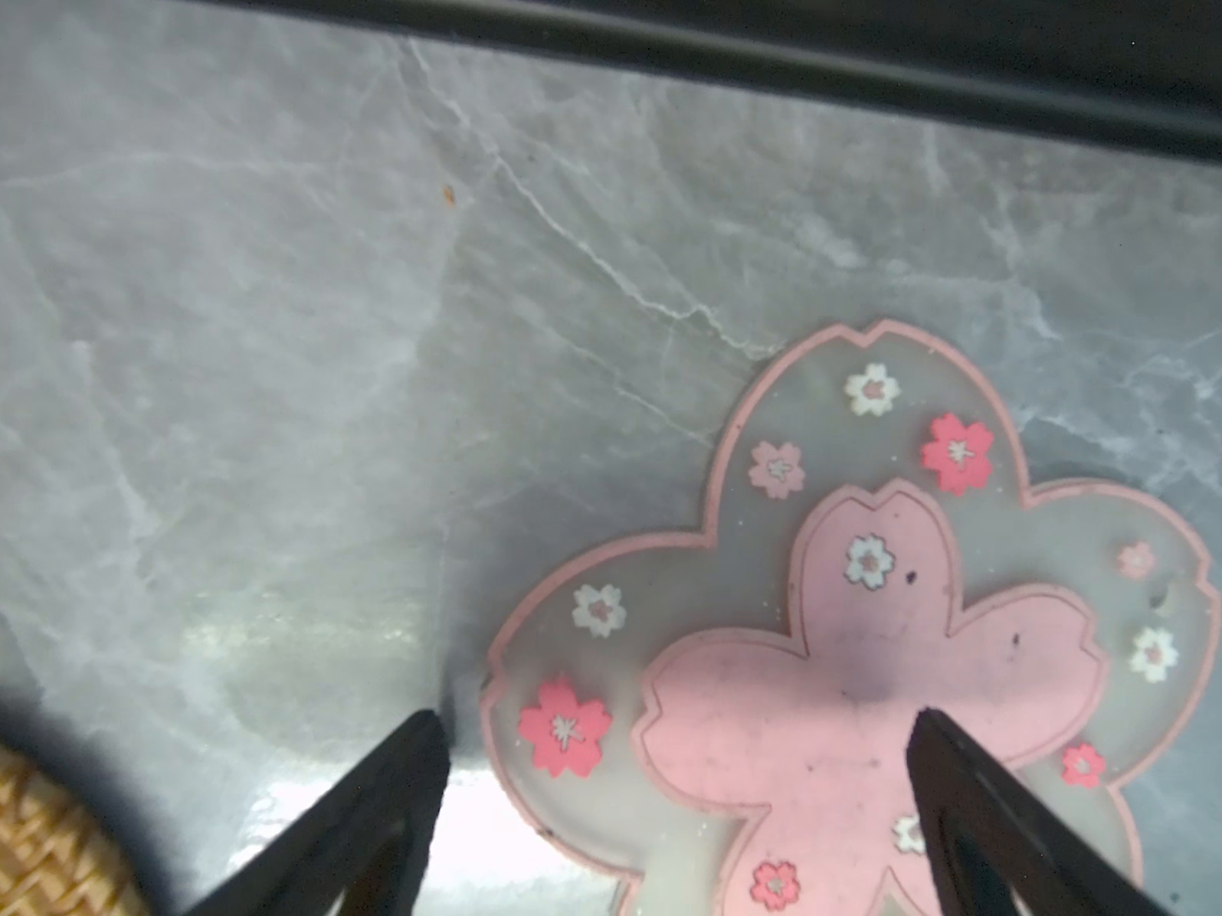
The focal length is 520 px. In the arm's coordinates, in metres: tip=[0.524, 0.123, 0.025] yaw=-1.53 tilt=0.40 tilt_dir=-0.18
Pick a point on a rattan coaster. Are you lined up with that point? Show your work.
Rattan coaster: at (73, 872)
Spot straight below the gripper: (666, 710)
Gap right in the image ≈ -0.102 m
Gap up in the image ≈ -0.018 m
Image right, in the arm's axes = (cos(yaw), sin(yaw)) = (cos(-1.53), sin(-1.53)) = (0.041, -0.999)
Image up, in the arm's axes = (-sin(yaw), cos(yaw)) = (0.999, 0.041)
Move = gap right · image right + gap up · image up = -0.102 · (0.041, -0.999) + (-0.018) · (0.999, 0.041) = (-0.022, 0.101) m
Goal = tip + move = (0.524, 0.123) + (-0.022, 0.101) = (0.502, 0.224) m
Length of the move = √((-0.022)² + 0.101²) = 0.103 m
Lined up (within 0.02 m)? 0.103 ≥ 0.02, so no
